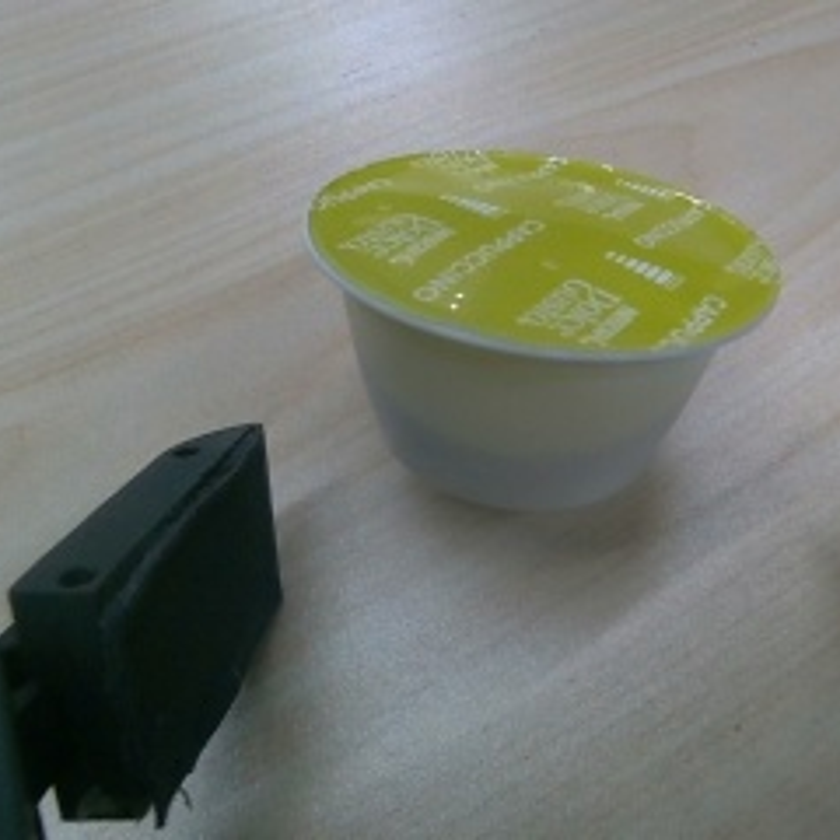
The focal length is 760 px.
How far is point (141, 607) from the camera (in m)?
0.063
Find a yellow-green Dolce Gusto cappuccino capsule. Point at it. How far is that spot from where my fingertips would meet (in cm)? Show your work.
Where the fingertips would meet: pixel (558, 470), depth ≈ 11.4 cm
Yellow-green Dolce Gusto cappuccino capsule: pixel (551, 285), depth ≈ 7.9 cm
Forward = object depth − fingertip depth = 7.9 − 11.4 = -3.5 cm
Right of the fingertips ≈ -0.4 cm
Down from the fingertips ≈ -2.2 cm
Straight-line distance = √(forward² + right² + down²) = √((-3.5)² + (-0.4)² + (-2.2)²) = 4.2 cm
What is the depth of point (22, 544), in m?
0.107
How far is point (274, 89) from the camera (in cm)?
15.2
